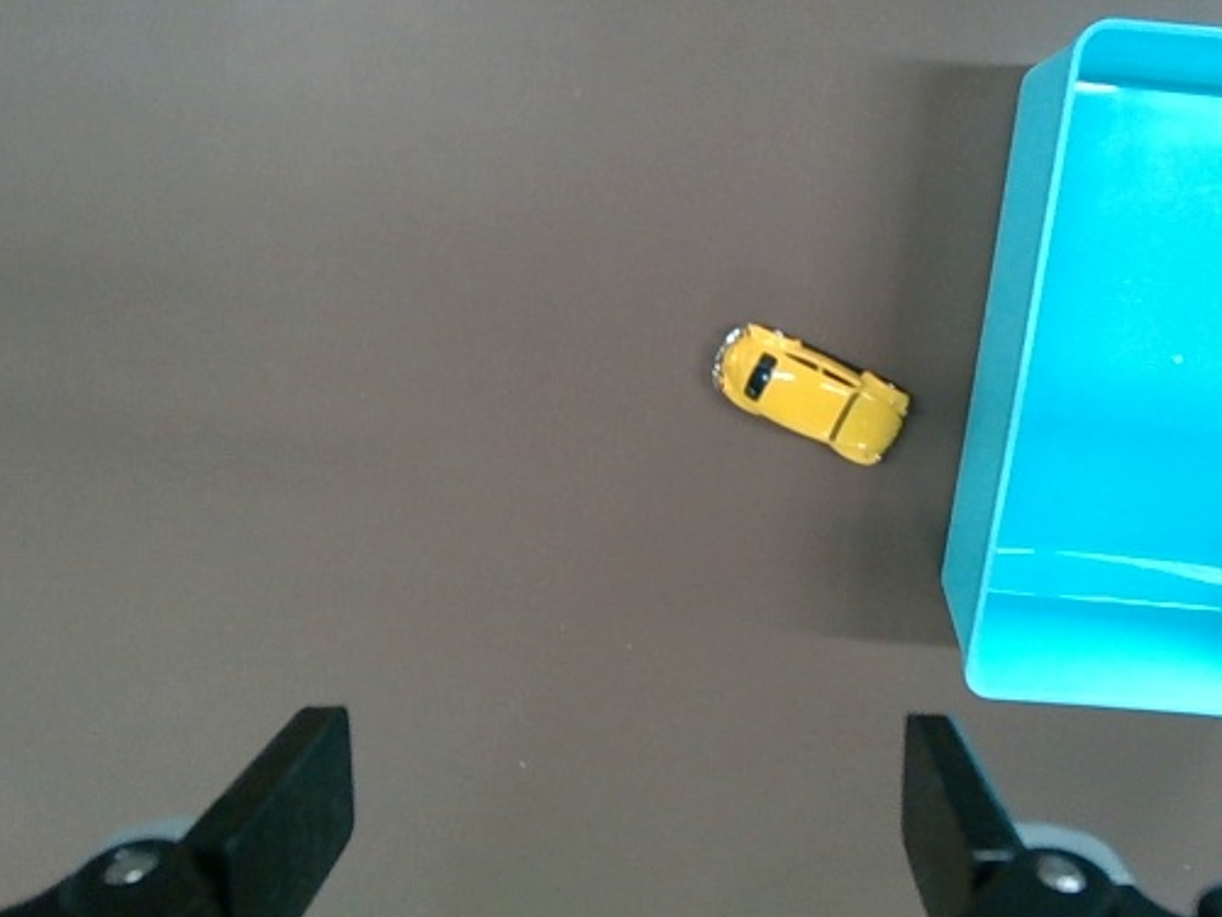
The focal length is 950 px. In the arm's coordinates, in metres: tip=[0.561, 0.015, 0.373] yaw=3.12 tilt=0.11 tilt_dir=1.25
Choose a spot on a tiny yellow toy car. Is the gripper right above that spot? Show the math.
Tiny yellow toy car: pixel (776, 376)
Where the gripper would land: (694, 348)
Offset right in the picture ≈ 0.044 m
Offset up in the picture ≈ -0.011 m
Picture right, in the arm's axes = (cos(yaw), sin(yaw)) = (cos(3.12), sin(3.12)) = (-1.000, 0.022)
Picture up, in the arm's axes = (-sin(yaw), cos(yaw)) = (-0.022, -1.000)
Move = offset right × picture right + offset up × picture up = 0.044 × (-1.000, 0.022) + (-0.011) × (-0.022, -1.000) = (-0.044, 0.012) m
Goal = tip + move = (0.561, 0.015) + (-0.044, 0.012) = (0.517, 0.027) m
Length of the move = √((-0.044)² + 0.012²) = 0.046 m
Lined up (within 0.02 m)? 0.046 ≥ 0.02, so no
